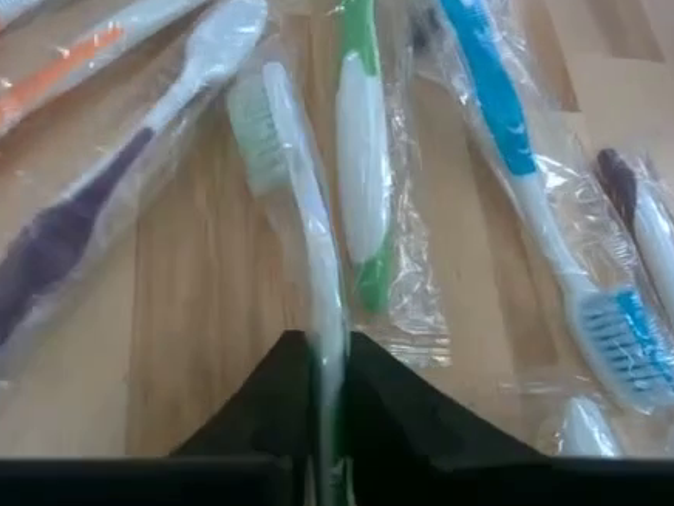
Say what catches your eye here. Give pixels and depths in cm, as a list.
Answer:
- green-and-white toothbrush (311, 249): 11.0 cm

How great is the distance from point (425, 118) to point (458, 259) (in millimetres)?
39

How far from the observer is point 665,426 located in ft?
0.390

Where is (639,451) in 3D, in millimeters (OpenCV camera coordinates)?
(66, 44, 116)

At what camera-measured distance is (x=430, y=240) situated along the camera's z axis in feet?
0.405

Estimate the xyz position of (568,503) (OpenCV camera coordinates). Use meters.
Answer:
(0.016, 0.018, 0.037)

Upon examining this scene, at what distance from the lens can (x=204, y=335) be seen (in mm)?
101

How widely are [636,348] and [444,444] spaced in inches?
3.12

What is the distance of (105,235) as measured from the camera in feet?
0.332

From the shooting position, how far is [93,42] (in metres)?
0.115

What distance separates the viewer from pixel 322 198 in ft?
0.384

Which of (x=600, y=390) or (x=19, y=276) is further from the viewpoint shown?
(x=600, y=390)

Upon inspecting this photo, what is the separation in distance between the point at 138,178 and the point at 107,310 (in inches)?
1.16

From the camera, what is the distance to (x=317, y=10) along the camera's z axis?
139 mm

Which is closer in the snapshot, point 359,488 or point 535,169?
point 359,488

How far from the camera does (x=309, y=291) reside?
0.357 ft

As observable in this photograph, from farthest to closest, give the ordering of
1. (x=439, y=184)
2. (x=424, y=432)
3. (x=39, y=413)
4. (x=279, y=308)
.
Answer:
(x=439, y=184), (x=279, y=308), (x=39, y=413), (x=424, y=432)

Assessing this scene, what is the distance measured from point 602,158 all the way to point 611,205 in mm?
14
